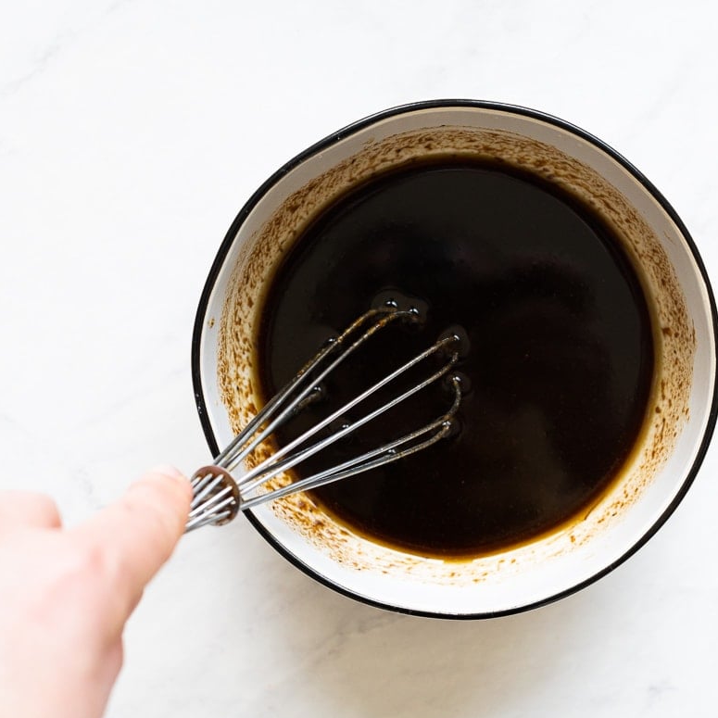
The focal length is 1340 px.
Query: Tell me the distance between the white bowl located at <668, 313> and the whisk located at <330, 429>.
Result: 0.114 m
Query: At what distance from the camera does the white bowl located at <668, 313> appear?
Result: 0.423 m
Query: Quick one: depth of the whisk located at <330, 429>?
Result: 0.432 m
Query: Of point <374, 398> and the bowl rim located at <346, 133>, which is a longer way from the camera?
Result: point <374, 398>
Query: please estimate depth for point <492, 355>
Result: 0.435 m
